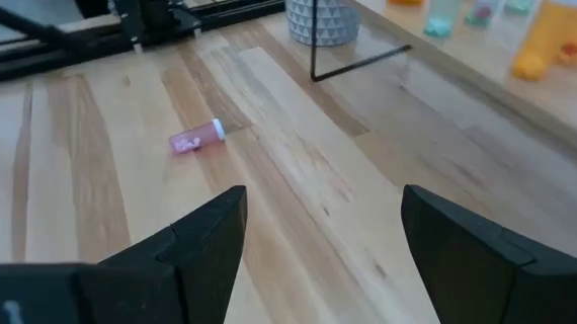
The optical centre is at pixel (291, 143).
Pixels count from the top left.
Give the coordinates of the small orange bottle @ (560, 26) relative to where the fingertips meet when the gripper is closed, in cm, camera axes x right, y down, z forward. (15.7, -9.3, 9.8)
